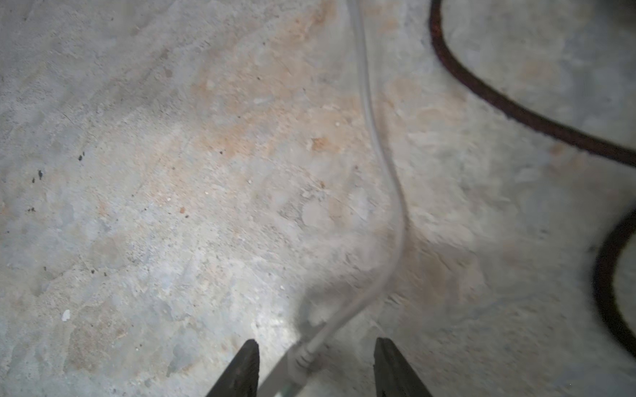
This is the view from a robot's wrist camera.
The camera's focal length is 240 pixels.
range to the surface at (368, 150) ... 113mm
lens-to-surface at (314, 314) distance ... 111mm
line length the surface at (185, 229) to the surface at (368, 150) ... 109mm
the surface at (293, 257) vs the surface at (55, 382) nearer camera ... The surface at (293, 257)
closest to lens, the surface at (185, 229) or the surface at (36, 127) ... The surface at (185, 229)
